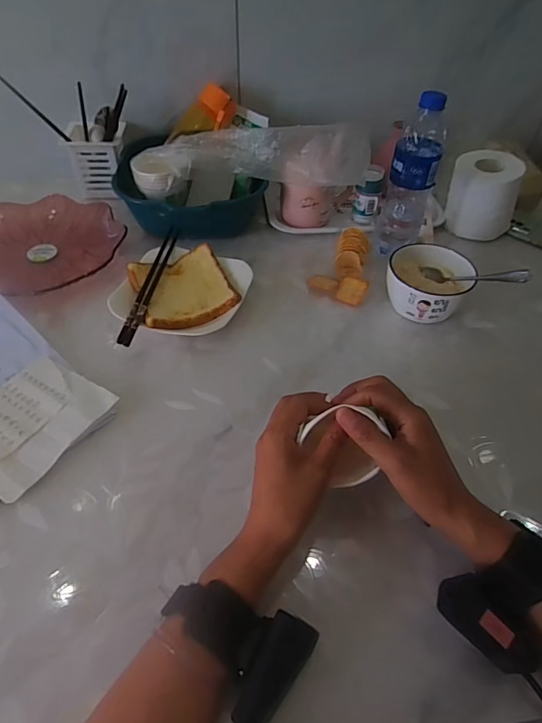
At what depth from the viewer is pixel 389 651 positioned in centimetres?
34.3

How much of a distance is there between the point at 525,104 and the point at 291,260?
0.506 m

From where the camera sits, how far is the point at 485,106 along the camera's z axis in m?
0.730

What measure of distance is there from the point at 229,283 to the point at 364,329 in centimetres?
18.6

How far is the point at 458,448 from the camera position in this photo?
1.478ft

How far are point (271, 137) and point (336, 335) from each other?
0.281 m

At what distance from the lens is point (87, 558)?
0.374 meters

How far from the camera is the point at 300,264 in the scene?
0.643 m

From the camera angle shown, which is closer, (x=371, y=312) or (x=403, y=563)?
(x=403, y=563)

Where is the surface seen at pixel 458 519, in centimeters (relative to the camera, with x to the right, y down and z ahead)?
(14.2, 11.8, 33.2)

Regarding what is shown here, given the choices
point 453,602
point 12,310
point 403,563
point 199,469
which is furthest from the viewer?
point 12,310

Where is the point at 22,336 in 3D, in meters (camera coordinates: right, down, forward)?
(-0.292, -0.030, 0.516)

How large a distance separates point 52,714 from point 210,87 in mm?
762

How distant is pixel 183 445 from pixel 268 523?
155 mm

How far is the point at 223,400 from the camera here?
482 millimetres

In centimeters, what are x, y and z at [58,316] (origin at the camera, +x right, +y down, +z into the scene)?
(-26.4, -5.6, 54.5)

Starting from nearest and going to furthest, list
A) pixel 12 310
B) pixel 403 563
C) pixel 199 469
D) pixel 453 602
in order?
pixel 453 602 < pixel 403 563 < pixel 199 469 < pixel 12 310

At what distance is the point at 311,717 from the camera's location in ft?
0.995

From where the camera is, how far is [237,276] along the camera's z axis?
1.892 ft

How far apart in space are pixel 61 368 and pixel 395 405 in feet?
1.181

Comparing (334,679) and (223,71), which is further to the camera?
(223,71)

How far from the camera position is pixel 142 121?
0.707 m

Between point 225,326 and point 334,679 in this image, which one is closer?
point 334,679
